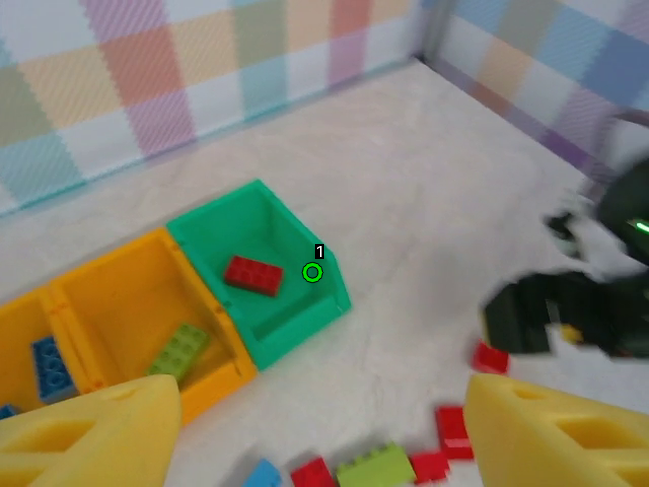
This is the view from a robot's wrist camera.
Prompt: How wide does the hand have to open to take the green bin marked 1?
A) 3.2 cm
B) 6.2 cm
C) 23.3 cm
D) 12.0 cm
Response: D

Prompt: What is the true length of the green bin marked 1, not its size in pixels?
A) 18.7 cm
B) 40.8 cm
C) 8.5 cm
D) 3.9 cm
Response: A

